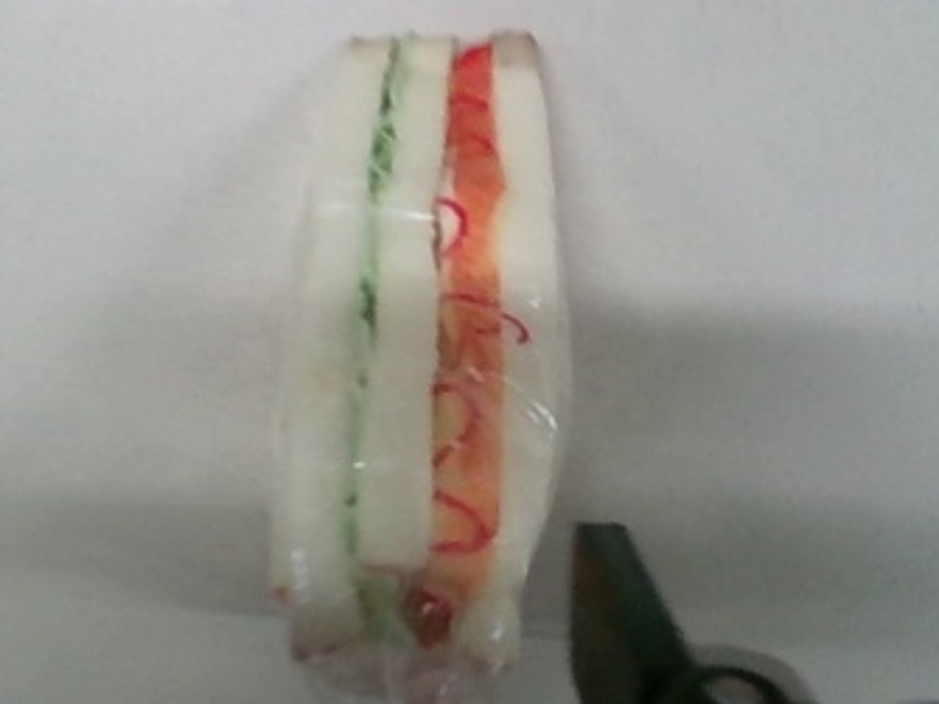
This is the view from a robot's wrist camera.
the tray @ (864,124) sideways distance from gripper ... right: 13.6 centimetres
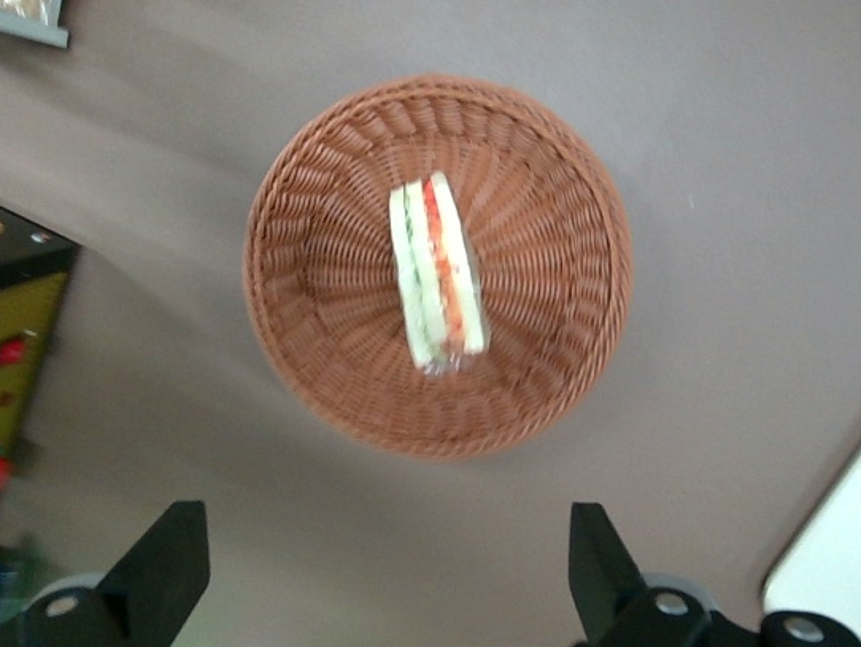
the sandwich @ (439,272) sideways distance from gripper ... right: 1.3 centimetres
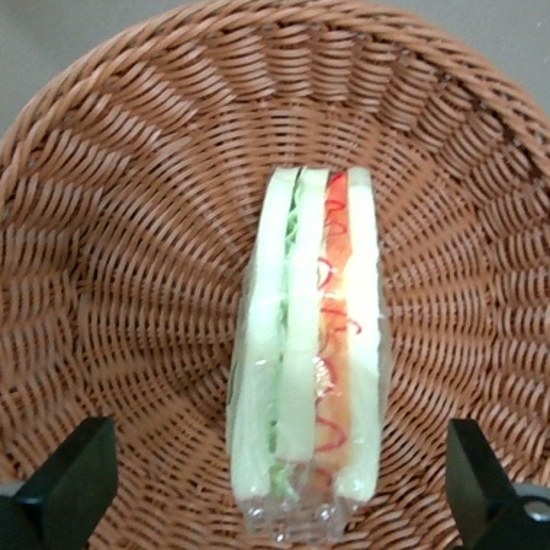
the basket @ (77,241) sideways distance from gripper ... left: 11.1 centimetres
